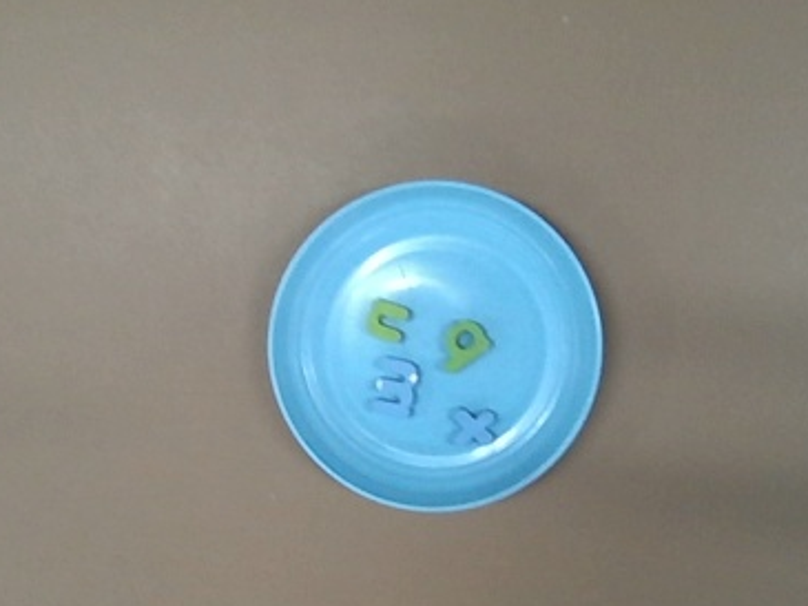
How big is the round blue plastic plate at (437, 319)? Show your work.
True size ≈ 19.9 cm
Opposite edges: (268, 346), (601, 346)
Size in pixels = 601 − 268 = 333 px
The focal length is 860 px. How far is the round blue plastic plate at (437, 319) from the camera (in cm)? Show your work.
Distance = focal length × true size ÷ size in pixels = 860 × 19.9 ÷ 333 = 51.4 cm
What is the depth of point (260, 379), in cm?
56.4
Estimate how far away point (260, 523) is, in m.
0.583
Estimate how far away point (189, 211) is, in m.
0.553
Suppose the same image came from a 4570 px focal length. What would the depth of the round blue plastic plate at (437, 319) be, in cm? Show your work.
Distance = focal length × true size ÷ size in pixels = 4570 × 19.9 ÷ 333 = 273.1 cm
